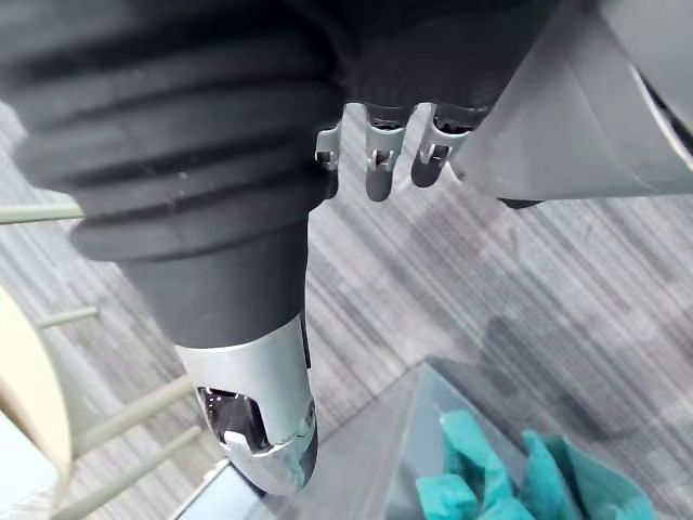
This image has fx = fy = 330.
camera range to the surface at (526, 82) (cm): 12.5
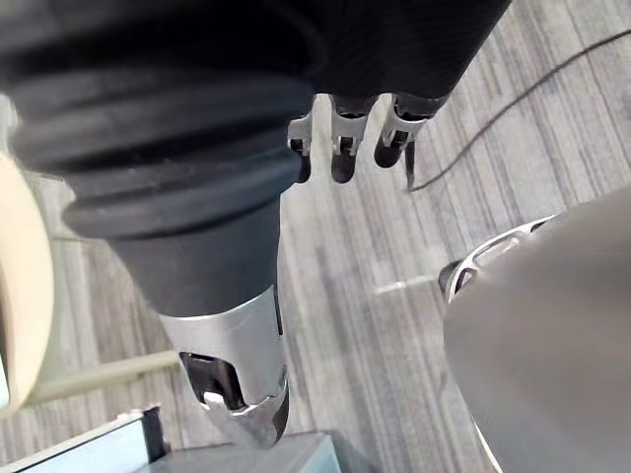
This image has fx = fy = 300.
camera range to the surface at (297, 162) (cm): 6.7
